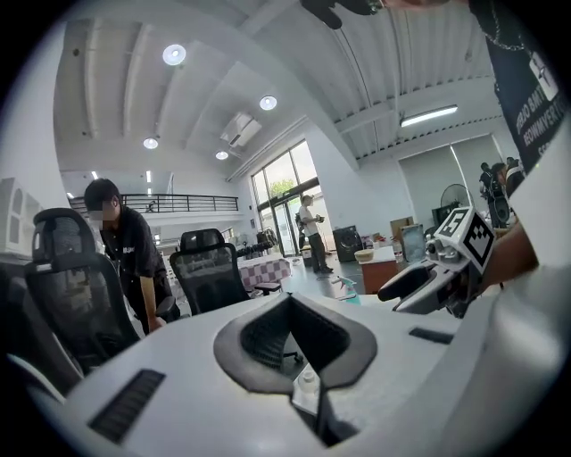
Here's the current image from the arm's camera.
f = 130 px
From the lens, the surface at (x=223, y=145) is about 18.4 feet away.
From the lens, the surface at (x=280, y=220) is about 19.1 feet away.
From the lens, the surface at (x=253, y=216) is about 21.0 feet away.
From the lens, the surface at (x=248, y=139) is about 16.7 feet away.
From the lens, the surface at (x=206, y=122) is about 13.5 feet away.
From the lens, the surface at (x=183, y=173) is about 16.7 feet away.
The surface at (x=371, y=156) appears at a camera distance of 10.7 feet.
